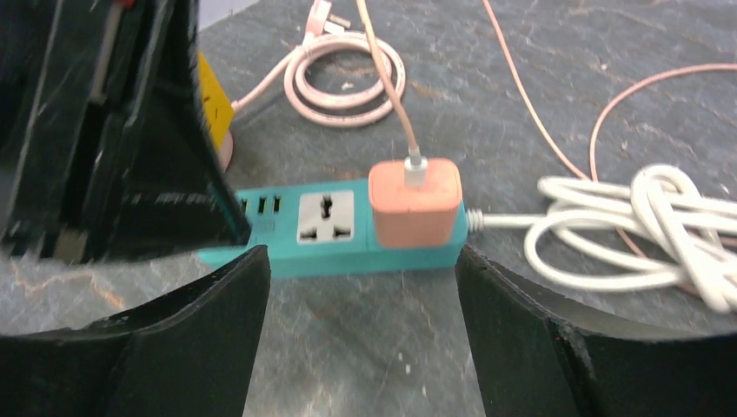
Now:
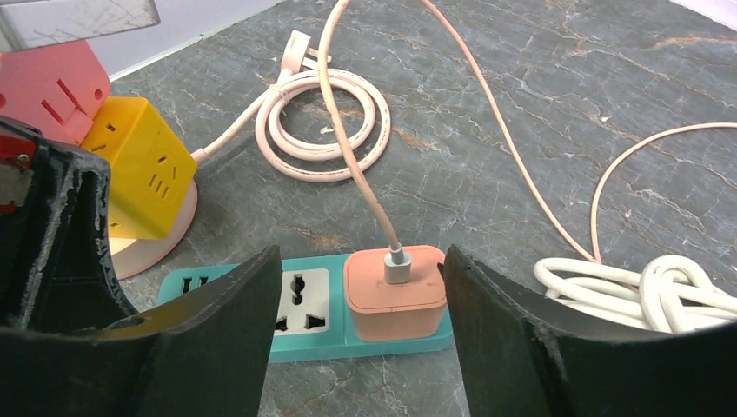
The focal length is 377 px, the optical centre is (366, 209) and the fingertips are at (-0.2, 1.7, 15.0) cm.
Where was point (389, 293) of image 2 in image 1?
[408, 195]
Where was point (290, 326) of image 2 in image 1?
[320, 235]
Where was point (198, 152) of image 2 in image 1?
[233, 104]
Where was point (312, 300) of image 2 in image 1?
[339, 215]
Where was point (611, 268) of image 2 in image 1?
[606, 185]
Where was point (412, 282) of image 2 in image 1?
[428, 188]
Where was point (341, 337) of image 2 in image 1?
[364, 244]
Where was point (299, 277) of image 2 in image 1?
[327, 198]
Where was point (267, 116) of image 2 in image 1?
[294, 72]
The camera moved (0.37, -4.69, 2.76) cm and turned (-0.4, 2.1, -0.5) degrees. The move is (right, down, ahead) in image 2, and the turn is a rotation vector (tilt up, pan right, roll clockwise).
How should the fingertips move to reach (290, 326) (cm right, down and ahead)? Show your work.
Same point in image 1: (320, 235)
Lens distortion: small
Corrected for the turn = (320, 235) rotated by (0.4, -2.1, 0.5) degrees = (306, 232)
Parallax in y = 232 - 326 = -94 px
Pixels from centre = 232 - 209 = 23 px
Depth = (focal length * move down - pixels from centre * move ahead) / parallax = (377 * (-4.69) - 23 * 2.76) / (-94) = (-1768.13 - 63.48) / (-94) = -1831.61 / (-94) = 19.5 cm
Right of the camera = (x - centre x) * depth / focal length = (290 - 366) * 19.5 / 377 = -3.9 cm
Down from the camera = (y - centre y) * depth / focal length = (326 - 209) * 19.5 / 377 = 6.1 cm
Offset = (right, down, depth) - fingertips = (-3.9, 6.1, 19.5) - (-0.2, 1.7, 15.0) = (-3.7, 4.4, 4.5) cm
Between the fingers? no
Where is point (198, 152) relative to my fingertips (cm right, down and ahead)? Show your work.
Same point in image 1: (233, 104)
Lens distortion: small
Corrected for the turn = (233, 104) rotated by (0.4, -2.1, 0.5) degrees = (218, 98)
Parallax in y = 98 - 152 = -54 px
Pixels from centre = 98 - 209 = -111 px
Depth = (focal length * move down - pixels from centre * move ahead) / parallax = (377 * (-4.69) - (-111) * 2.76) / (-54) = (-1768.13 - (-306.36)) / (-54) = -1461.77 / (-54) = 27.1 cm
Right of the camera = (x - centre x) * depth / focal length = (198 - 366) * 27.1 / 377 = -12.1 cm
Down from the camera = (y - centre y) * depth / focal length = (152 - 209) * 27.1 / 377 = -4.1 cm
Offset = (right, down, depth) - fingertips = (-12.1, -4.1, 27.1) - (-0.2, 1.7, 15.0) = (-11.9, -5.8, 12.1) cm
Between the fingers? no
